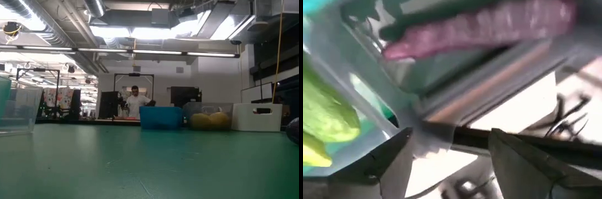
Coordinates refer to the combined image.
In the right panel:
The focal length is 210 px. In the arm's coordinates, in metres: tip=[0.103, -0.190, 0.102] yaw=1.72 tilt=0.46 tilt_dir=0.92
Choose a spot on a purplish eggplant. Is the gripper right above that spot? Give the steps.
Purplish eggplant: at (482, 24)
Where the gripper would land: (406, 51)
Offset right in the picture ≈ 0.058 m
Offset up in the picture ≈ 0.028 m
Picture right, in the arm's axes = (cos(yaw), sin(yaw)) = (cos(1.72), sin(1.72)) = (-0.149, 0.989)
Picture up, in the arm's axes = (-sin(yaw), cos(yaw)) = (-0.989, -0.149)
Move = offset right · picture right + offset up · picture up = 0.058 · (-0.149, 0.989) + 0.028 · (-0.989, -0.149) = (-0.036, 0.053) m
Target = tip + move = (0.103, -0.190) + (-0.036, 0.053) = (0.067, -0.137) m
Length of the move = √((-0.036)² + 0.053²) = 0.064 m
Lined up (within 0.02 m)? 0.064 ≥ 0.02, so no
